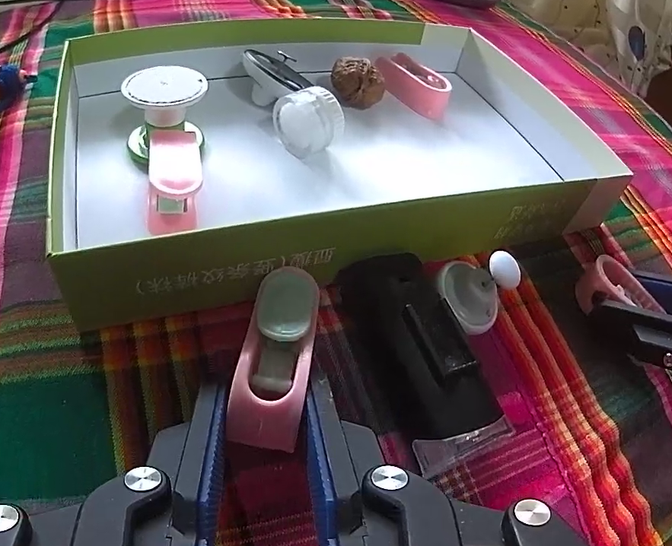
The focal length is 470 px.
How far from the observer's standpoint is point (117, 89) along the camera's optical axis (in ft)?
0.68

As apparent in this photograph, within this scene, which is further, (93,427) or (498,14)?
(498,14)

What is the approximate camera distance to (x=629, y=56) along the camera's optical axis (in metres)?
0.52

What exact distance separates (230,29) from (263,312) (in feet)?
0.53

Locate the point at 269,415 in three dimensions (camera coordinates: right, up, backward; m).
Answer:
(-0.015, -0.034, -0.107)

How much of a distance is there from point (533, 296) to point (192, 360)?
0.423ft

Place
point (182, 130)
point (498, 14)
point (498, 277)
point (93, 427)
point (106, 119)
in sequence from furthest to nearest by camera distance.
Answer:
point (498, 14) → point (106, 119) → point (182, 130) → point (498, 277) → point (93, 427)

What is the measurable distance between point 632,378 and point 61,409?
0.20 meters

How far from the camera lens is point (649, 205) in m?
0.25

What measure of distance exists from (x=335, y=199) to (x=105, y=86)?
5.22 inches

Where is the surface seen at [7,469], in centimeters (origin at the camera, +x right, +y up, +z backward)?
(-8.7, -5.5, -9.6)

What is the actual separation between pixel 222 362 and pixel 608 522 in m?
0.14

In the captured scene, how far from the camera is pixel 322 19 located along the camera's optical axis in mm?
225

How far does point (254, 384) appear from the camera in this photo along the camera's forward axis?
4.39 inches

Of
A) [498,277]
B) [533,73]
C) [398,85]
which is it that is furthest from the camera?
[533,73]

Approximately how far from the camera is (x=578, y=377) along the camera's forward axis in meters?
0.15

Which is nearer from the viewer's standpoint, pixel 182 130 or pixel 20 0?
pixel 182 130

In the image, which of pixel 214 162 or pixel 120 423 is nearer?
pixel 120 423

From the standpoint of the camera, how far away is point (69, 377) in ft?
0.39

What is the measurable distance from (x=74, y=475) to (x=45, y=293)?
0.06 metres

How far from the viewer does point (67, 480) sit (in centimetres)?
10.0

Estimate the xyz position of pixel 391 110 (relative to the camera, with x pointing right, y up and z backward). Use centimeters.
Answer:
(3.1, 8.6, -23.9)

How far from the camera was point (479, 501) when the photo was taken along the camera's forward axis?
0.12 m
